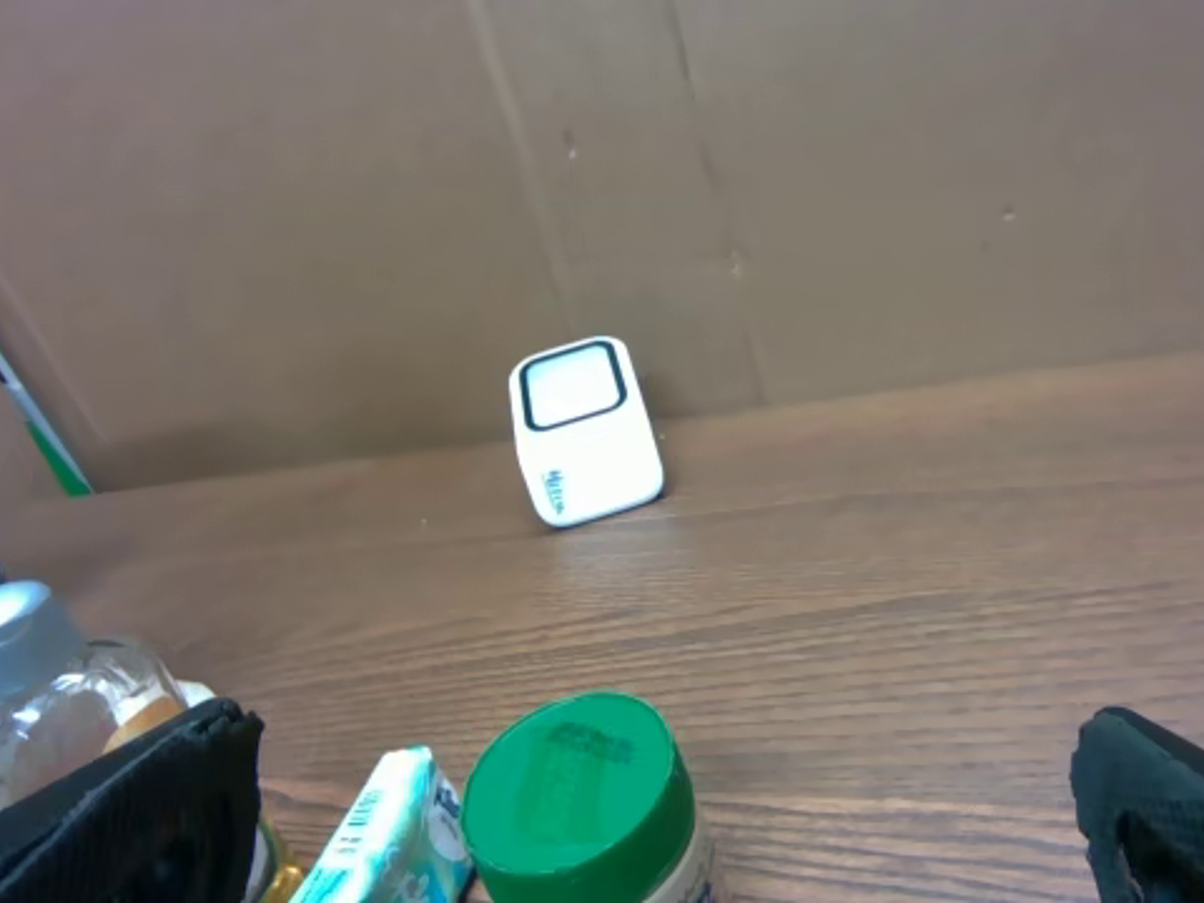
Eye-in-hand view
In reality, the scanner is 0.090 m wide.
The range from the camera to the jar is 0.228 m.
